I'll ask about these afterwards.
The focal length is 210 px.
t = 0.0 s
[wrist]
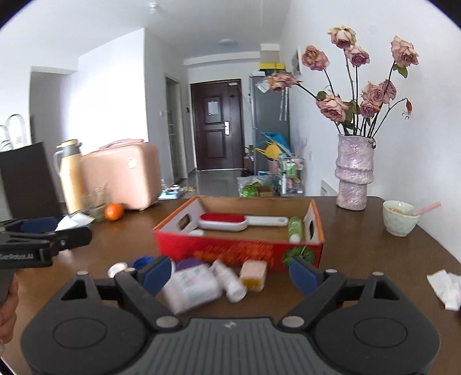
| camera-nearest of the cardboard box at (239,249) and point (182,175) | the cardboard box at (239,249) |
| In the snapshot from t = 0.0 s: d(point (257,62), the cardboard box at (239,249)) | 5.0m |
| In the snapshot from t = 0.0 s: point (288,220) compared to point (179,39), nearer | point (288,220) |
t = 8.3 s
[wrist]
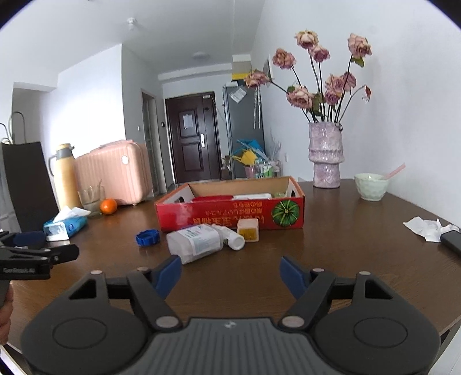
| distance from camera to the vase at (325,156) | 0.7m |
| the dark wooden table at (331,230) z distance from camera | 0.4m |
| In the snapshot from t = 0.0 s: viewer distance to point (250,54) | 3.7m |
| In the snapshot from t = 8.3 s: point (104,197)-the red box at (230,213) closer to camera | the red box at (230,213) |
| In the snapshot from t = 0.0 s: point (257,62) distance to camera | 4.1m |
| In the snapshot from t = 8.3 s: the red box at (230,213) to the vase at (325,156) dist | 0.5m |
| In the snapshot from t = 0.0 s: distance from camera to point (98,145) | 2.8m |
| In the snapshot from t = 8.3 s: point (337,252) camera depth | 0.3m |
